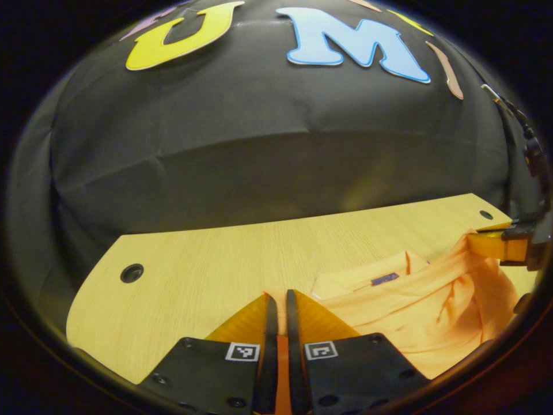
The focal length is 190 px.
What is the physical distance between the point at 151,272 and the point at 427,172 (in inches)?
25.87

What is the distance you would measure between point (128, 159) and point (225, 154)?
0.820 feet

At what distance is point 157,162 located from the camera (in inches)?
12.69

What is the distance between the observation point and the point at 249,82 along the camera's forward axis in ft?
0.85

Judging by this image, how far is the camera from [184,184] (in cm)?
34.9

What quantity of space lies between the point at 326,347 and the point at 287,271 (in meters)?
0.19

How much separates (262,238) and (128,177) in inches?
14.18

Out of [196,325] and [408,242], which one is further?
[408,242]

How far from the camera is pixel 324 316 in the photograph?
0.10 m

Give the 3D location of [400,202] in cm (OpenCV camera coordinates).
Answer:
(31.0, -1.8, 38.9)

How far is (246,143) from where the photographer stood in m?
0.32

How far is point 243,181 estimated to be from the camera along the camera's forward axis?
0.35 meters

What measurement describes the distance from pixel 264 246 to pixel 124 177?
0.39 metres

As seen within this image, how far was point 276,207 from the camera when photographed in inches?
14.96

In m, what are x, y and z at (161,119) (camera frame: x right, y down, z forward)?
(-0.234, -0.206, 0.280)

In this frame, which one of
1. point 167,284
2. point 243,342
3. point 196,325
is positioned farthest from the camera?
point 167,284

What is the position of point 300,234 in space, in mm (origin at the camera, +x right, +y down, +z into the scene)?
(44, 54, 325)

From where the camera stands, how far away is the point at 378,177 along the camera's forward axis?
14.00 inches

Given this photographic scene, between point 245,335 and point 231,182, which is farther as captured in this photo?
point 231,182

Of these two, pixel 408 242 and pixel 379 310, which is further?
pixel 408 242

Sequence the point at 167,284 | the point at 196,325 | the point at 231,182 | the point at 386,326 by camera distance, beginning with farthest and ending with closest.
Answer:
the point at 231,182
the point at 167,284
the point at 196,325
the point at 386,326

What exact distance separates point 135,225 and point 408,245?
0.63 metres

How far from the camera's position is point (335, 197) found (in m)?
0.38
